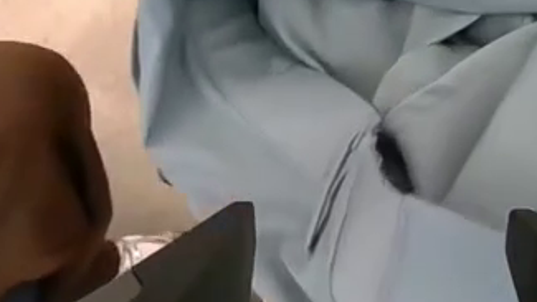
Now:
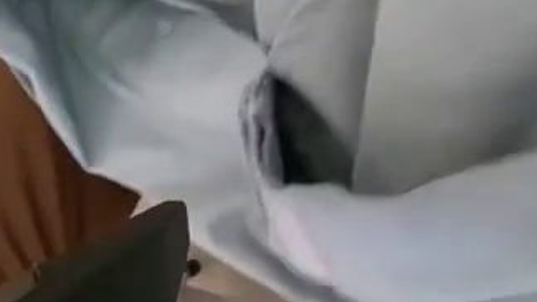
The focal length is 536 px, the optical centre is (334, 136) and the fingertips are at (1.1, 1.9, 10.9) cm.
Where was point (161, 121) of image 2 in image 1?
[236, 134]
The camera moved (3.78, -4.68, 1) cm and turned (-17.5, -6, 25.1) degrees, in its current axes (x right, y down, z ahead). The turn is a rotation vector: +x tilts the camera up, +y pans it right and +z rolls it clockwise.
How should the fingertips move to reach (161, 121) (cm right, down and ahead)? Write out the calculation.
Same point in image 1: (236, 134)
Lens distortion: small
Without the rotation = (236, 134) rotated by (17.5, 6, -25.1) degrees = (262, 3)
Disparity in y = 3 - 121 = -118 px
Pixels from centre = 3 - 136 = -133 px
Depth = (focal length * move down - pixels from centre * move ahead) / disparity = (536 * (-4.68) - (-133) * 1) / (-118) = (-2508.48 - (-133)) / (-118) = -2375.48 / (-118) = 20.1 cm
Right of the camera = (x - centre x) * depth / focal length = (161 - 334) * 20.1 / 536 = -6.5 cm
Down from the camera = (y - centre y) * depth / focal length = (121 - 136) * 20.1 / 536 = -0.6 cm
From the fingertips = (right, down, depth) - fingertips = (-6.5, -0.6, 20.1) - (1.1, 1.9, 10.9) = (-7.6, -2.5, 9.2) cm
Would closing now pinch that exact spot? no
